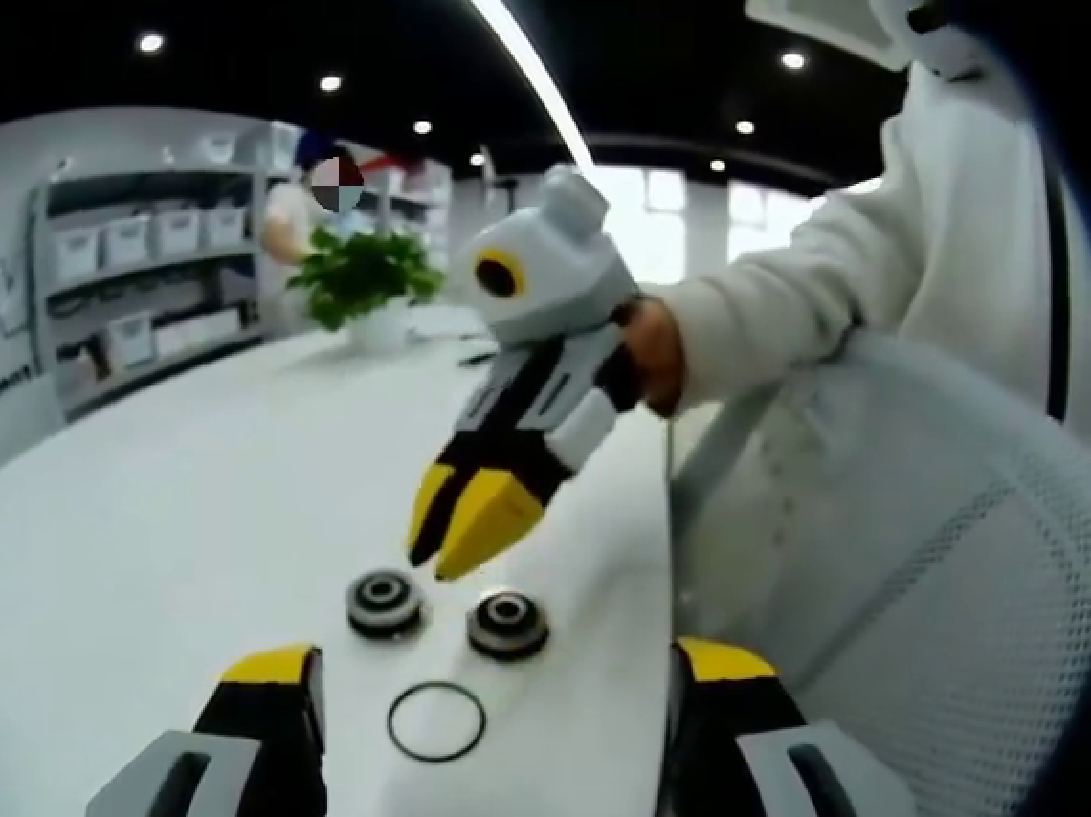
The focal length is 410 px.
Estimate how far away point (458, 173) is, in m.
4.375
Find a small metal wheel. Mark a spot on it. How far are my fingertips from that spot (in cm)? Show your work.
Where the fingertips would meet: at (501, 652), depth ≈ 11.6 cm
Small metal wheel: at (508, 626), depth ≈ 18.7 cm
Ahead = object depth - fingertip depth = 18.7 - 11.6 = 7.1 cm
Right of the fingertips ≈ 0.5 cm
Down from the fingertips ≈ 2.2 cm
Straight-line distance = √(ahead² + right² + down²) = √(7.1² + 0.5² + 2.2²) = 7.4 cm
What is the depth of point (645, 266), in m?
4.395
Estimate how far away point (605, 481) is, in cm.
35.5
